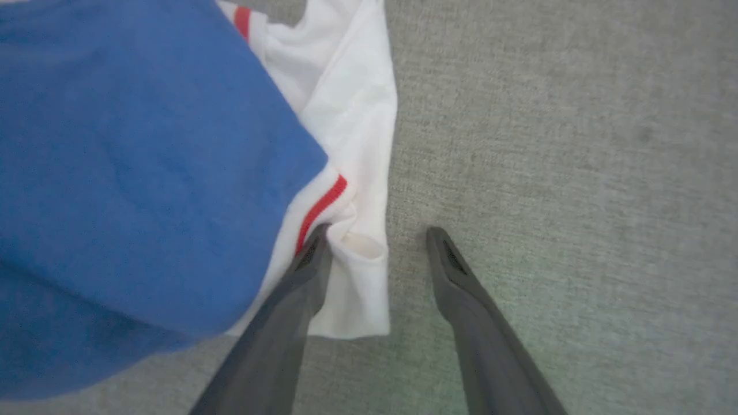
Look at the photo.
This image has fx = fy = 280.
### Camera-to-point at x=560, y=17 range in cm? Leave out the unit.
9.6

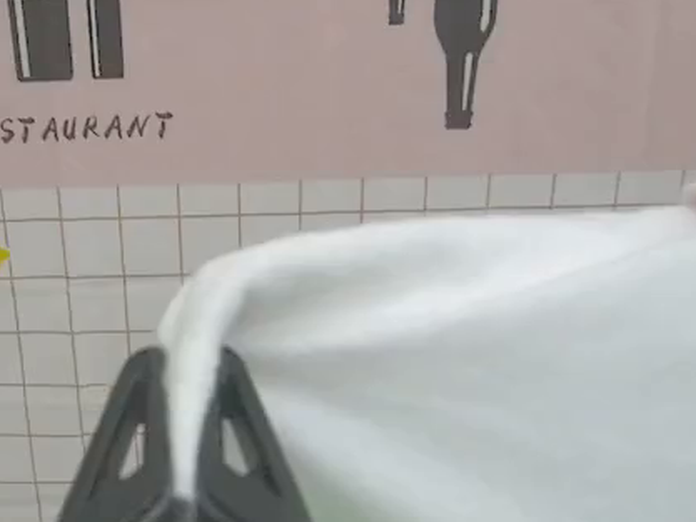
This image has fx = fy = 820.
### Camera-to-point at x=640, y=69 range in cm? Leave out the unit.
68.9

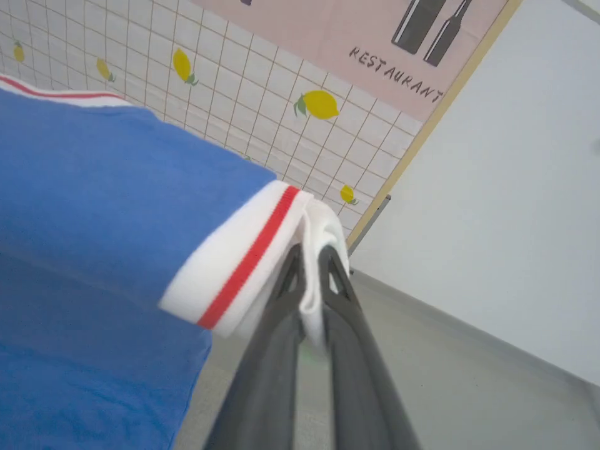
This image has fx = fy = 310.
### Camera-to-point at x=549, y=85 range in cm? Leave out the unit.
60.7

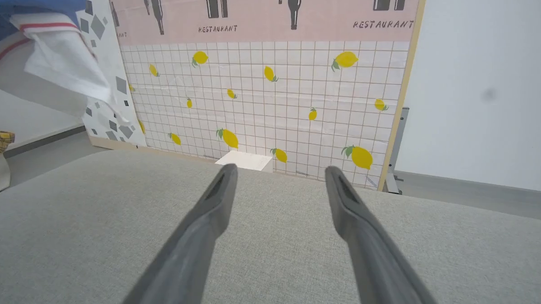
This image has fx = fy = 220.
### Camera-to-point at x=47, y=218 range in cm? Leave out the unit.
33.0

